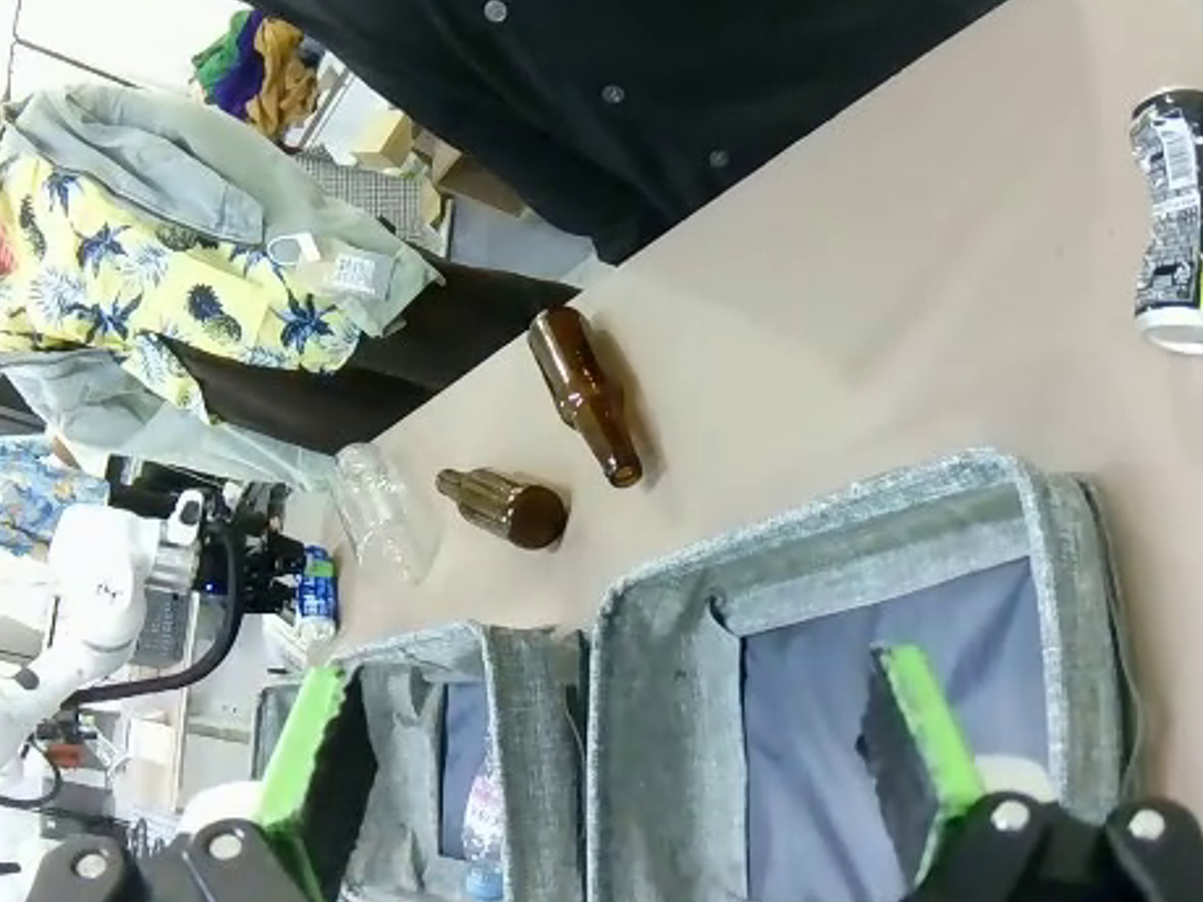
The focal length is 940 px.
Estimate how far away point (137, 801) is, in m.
2.26
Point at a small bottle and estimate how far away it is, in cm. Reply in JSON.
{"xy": [588, 399], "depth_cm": 70.2}
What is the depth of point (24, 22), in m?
4.59
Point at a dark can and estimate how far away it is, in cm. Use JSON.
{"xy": [1193, 294], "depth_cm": 32.6}
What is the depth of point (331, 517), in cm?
127.4
